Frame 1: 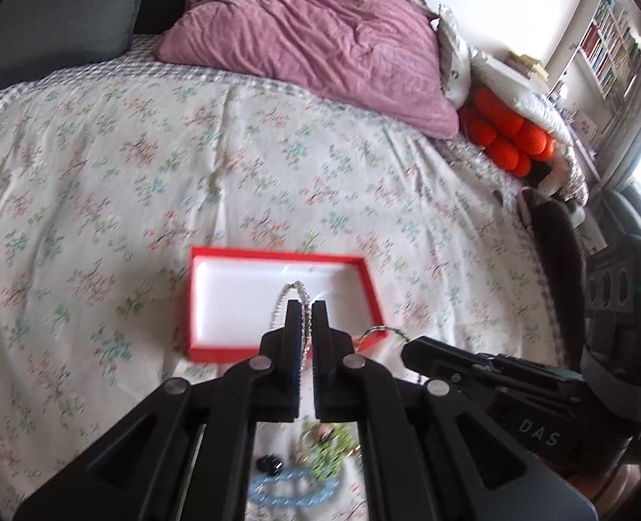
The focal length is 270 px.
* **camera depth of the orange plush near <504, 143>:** 28.3 inches
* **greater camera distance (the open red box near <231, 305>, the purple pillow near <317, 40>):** the purple pillow
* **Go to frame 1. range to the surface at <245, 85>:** 16.3 inches
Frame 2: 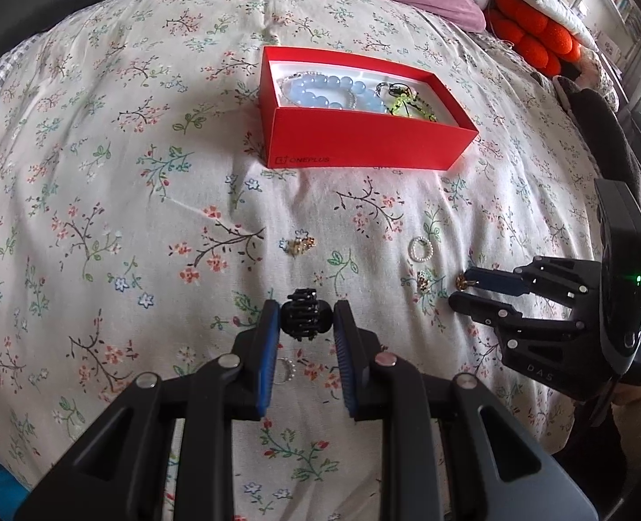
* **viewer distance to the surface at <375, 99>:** 7.6 inches
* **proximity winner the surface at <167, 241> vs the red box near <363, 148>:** the surface at <167, 241>
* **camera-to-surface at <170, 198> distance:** 6.3 inches
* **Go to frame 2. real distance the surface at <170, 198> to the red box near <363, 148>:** 5.7 inches
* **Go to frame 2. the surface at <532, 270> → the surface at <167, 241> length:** 10.6 inches
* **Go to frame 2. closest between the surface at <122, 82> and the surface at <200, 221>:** the surface at <200, 221>
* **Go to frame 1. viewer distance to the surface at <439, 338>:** 13.2 inches
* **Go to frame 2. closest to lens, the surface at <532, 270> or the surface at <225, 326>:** the surface at <225, 326>
